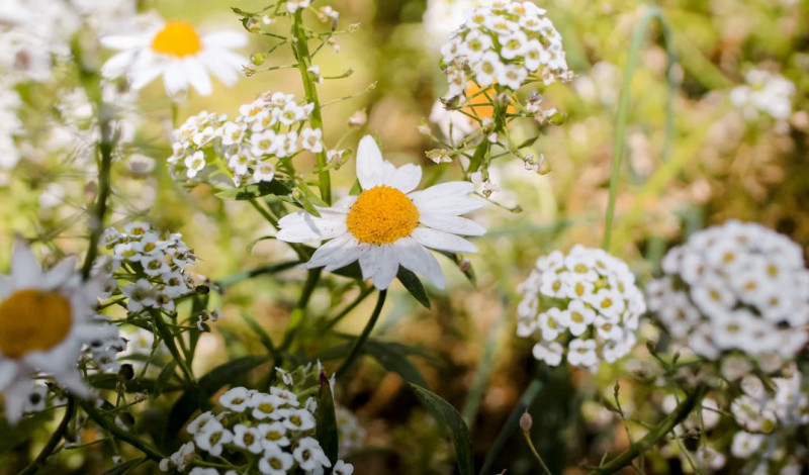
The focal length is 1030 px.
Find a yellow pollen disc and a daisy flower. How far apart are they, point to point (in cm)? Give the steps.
Yellow pollen disc: at (382, 216), depth ≈ 17.3 cm
Daisy flower: at (388, 222), depth ≈ 17.2 cm
Gap in the image plane ≈ 0.1 cm
Depth gap = 17.3 - 17.2 = 0.1 cm
Total distance = √(gap in the image plane² + depth gap²) = √(0.1² + 0.1²) = 0.1 cm
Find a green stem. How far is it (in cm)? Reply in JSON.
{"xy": [624, 108], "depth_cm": 21.0}
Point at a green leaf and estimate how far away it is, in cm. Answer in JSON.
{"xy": [208, 390], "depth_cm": 19.0}
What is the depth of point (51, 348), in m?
0.144
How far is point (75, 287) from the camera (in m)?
0.145
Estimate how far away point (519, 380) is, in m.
0.281
